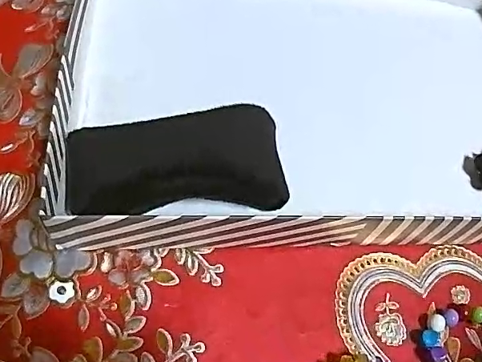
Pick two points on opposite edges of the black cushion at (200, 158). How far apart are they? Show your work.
Actual size ~ 10.4 cm
Opposite edges: (66, 163), (279, 156)
Apparent size = sqrt((279 - 66)**2 + (163 - 156)**2) = 213 px
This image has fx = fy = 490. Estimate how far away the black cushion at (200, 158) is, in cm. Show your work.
Distance = focal length * actual size / apparent size = 490 * 10.4 / 213 = 23.9 cm
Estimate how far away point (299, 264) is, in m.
0.25
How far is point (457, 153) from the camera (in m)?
0.28
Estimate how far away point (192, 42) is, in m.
0.30
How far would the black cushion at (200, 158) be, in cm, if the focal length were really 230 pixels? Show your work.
Distance = focal length * actual size / apparent size = 230 * 10.4 / 213 = 11.2 cm
